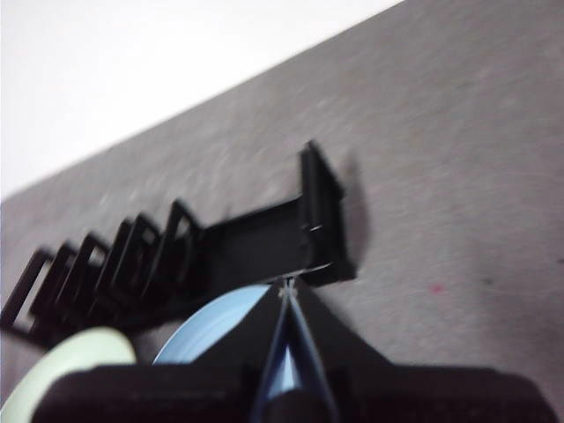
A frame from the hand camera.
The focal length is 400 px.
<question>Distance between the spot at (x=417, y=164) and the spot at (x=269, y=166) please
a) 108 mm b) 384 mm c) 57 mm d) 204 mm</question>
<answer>d</answer>
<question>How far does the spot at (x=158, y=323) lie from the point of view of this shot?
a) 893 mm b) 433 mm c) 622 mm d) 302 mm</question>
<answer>b</answer>
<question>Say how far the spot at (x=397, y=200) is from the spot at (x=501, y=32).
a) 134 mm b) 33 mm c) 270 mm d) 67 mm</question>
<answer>c</answer>
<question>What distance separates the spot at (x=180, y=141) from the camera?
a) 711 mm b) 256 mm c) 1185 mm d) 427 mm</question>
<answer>a</answer>
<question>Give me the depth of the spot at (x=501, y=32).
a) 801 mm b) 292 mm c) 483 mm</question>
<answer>c</answer>
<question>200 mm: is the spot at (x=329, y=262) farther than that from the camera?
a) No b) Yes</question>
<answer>b</answer>
